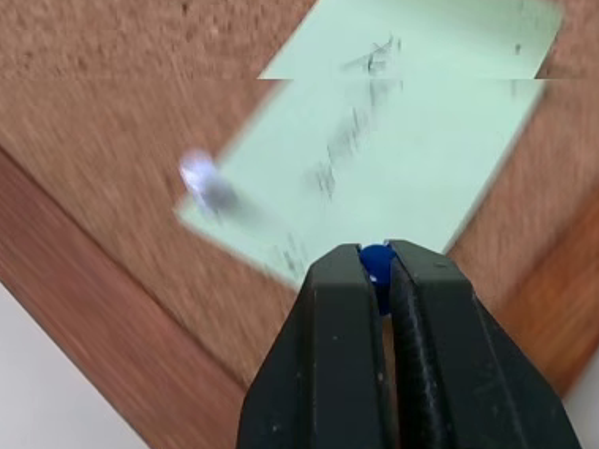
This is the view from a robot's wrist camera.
Between the spot at (474, 48) and the spot at (316, 132), how far is it in mm? Format: JSON

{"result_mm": 40}

distance camera the blue pushpin at (372, 256)
Report lengths in mm. Format: JSON

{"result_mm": 98}

How far back from the lens is the spot at (474, 48) in mm? Format: JSON

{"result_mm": 133}

